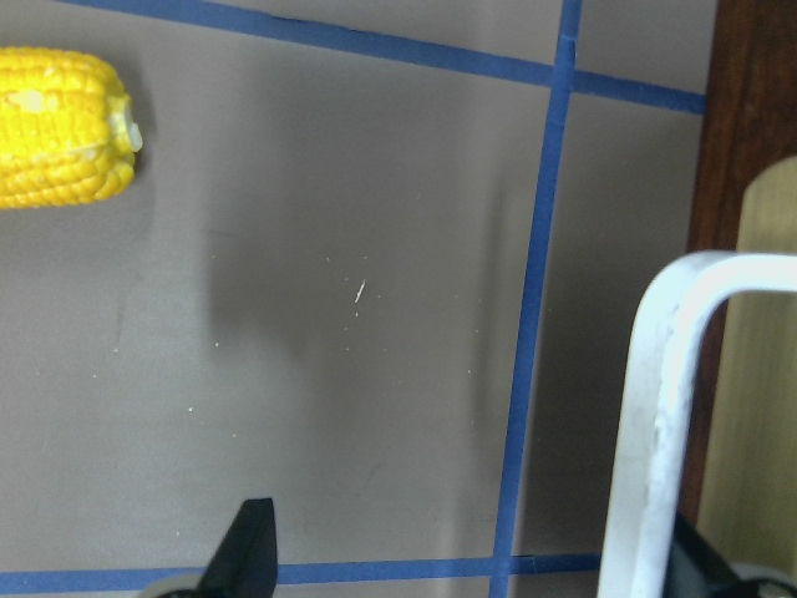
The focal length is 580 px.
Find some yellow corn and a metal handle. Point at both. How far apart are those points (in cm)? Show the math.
Yellow corn: at (64, 123), depth ≈ 21.6 cm
Metal handle: at (654, 410), depth ≈ 14.2 cm
Offset in the image plane ≈ 20.9 cm
Depth offset = 21.6 − 14.2 = 7.4 cm
Distance = √(offset in the image plane² + depth offset²) = √(20.9² + 7.4²) = 22.2 cm
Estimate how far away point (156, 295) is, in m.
0.251
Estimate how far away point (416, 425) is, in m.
0.292
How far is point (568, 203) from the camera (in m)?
0.287
